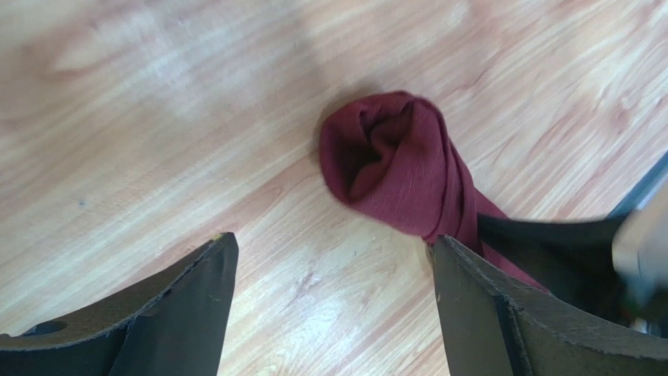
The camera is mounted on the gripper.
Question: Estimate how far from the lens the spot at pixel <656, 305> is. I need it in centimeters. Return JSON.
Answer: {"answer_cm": 13.2}

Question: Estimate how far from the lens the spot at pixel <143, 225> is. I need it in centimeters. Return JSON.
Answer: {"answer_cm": 18.6}

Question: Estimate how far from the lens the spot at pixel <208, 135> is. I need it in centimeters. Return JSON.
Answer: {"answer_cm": 19.1}

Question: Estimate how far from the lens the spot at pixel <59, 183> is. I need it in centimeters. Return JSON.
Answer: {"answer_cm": 16.3}

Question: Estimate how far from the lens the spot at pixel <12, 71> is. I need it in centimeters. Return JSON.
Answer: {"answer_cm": 14.5}

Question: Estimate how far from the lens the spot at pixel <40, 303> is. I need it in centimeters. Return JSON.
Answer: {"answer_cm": 17.2}

